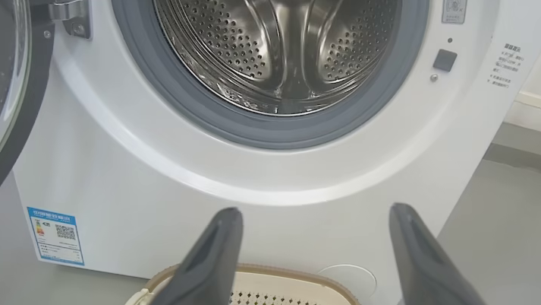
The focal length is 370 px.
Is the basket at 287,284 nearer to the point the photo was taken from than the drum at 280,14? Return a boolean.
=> True
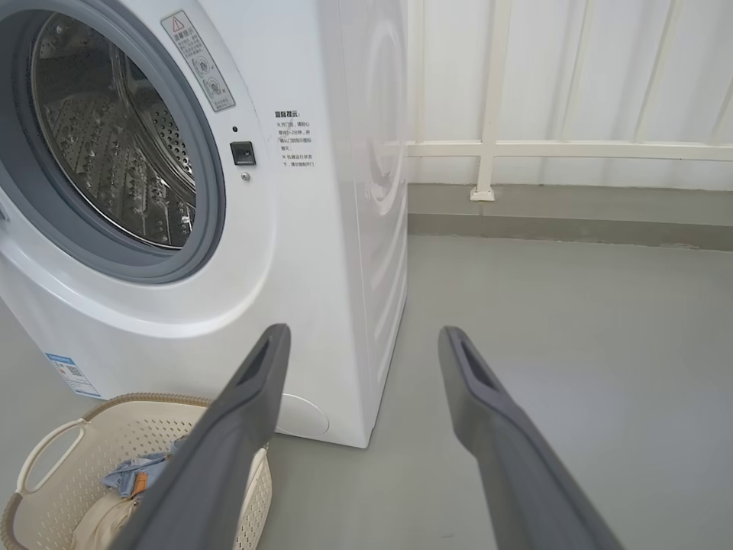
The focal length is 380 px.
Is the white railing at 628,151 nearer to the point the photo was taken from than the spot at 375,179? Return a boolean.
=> False
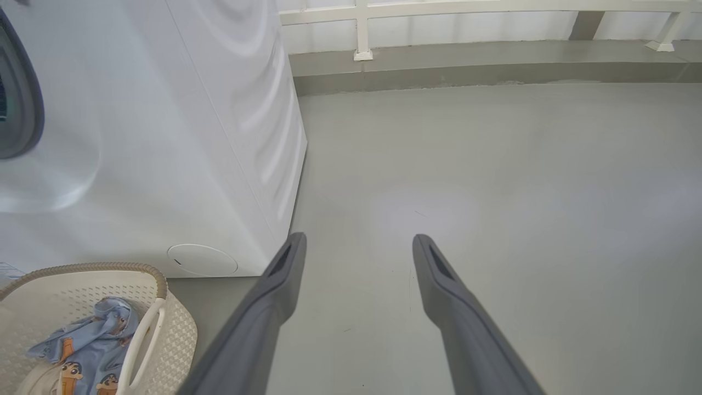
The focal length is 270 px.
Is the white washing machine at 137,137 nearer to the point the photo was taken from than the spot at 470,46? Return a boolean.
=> True
